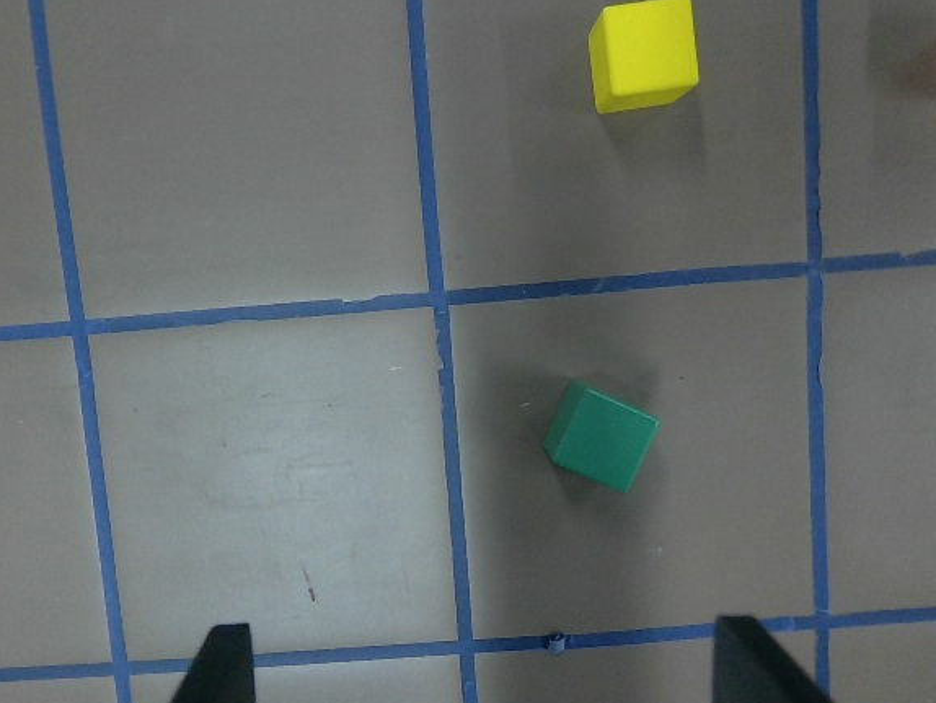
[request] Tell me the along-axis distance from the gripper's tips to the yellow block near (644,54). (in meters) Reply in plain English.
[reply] To be level with the yellow block near (644,54), the gripper must still advance 0.290 meters.
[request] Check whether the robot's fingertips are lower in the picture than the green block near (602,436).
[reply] Yes.
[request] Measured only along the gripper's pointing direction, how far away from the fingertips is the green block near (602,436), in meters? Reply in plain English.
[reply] For the fingertips to be even with the green block near (602,436), the arm must advance 0.288 meters.
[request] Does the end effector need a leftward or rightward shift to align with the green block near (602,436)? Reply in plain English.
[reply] With the gripper as reference, the green block near (602,436) sits to the right.
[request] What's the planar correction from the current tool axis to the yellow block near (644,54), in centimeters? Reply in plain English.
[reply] In the end effector's frame, pointing the fingers straight at the yellow block near (644,54) calls for a shift of 11.3 centimeters to the right and 20.1 centimeters up.
